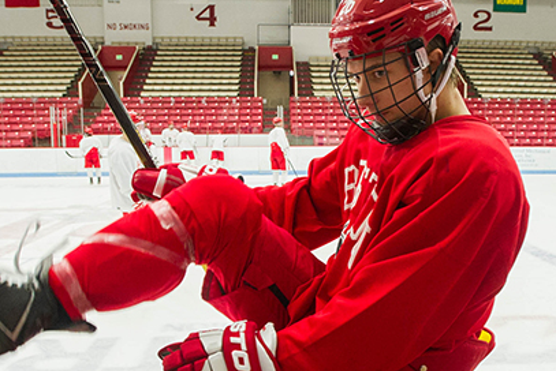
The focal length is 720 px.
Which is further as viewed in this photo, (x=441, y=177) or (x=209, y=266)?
(x=209, y=266)

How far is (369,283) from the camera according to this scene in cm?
107

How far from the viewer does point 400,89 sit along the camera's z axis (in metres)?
1.24

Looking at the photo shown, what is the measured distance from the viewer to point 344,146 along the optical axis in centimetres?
160

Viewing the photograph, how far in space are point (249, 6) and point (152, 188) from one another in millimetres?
22116

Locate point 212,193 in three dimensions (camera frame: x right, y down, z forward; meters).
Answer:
(-0.11, 0.02, 1.28)

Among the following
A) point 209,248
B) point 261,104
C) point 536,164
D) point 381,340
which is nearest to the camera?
point 381,340

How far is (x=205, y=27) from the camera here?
904 inches

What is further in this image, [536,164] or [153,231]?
[536,164]

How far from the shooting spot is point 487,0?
73.6 feet

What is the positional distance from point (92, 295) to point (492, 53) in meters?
22.7

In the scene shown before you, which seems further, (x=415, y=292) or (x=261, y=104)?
(x=261, y=104)

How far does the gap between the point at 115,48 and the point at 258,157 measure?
28.2ft

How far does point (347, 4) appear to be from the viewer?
129 centimetres

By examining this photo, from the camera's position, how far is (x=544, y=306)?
3.51 m

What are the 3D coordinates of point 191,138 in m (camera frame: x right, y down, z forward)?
(-1.47, -0.77, 12.69)

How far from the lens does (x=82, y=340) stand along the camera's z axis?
2.91 m

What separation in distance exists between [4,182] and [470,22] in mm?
15475

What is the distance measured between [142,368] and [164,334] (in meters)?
0.52

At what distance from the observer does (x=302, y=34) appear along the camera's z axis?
21.9 meters

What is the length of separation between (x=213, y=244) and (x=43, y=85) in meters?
20.8

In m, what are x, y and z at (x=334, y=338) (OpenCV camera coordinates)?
(0.08, 0.23, 1.05)

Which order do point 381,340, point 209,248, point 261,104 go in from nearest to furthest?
point 381,340
point 209,248
point 261,104
